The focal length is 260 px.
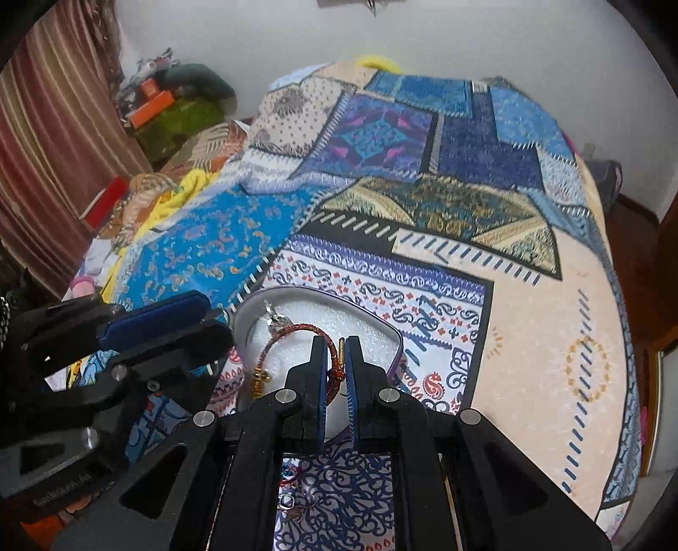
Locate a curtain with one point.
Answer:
(55, 127)

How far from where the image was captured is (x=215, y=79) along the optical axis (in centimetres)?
108.6

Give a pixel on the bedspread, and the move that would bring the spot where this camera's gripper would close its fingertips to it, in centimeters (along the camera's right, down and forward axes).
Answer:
(551,339), offset (16.4, 0.8, 1.1)

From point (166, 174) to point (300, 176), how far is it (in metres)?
0.843

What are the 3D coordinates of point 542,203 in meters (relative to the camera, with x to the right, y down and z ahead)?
(0.276, -0.101, 0.248)

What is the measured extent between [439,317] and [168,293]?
24.0cm

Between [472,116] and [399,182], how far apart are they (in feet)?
1.075

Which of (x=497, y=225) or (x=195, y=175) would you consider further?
(x=195, y=175)

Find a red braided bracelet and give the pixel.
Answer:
(293, 329)

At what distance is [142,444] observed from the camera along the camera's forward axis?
0.449 ft

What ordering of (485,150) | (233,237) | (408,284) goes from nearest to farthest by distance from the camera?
(408,284), (233,237), (485,150)

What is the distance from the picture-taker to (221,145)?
842 millimetres

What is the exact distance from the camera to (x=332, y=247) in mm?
210

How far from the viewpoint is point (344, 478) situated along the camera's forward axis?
0.119 meters

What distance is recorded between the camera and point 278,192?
354mm

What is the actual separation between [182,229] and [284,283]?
6.89 inches

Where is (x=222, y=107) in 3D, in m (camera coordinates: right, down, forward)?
(-0.729, -1.163, 1.370)

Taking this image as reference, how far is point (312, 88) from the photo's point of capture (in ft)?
1.497

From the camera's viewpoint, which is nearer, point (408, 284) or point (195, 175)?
point (408, 284)

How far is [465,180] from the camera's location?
31.7 centimetres
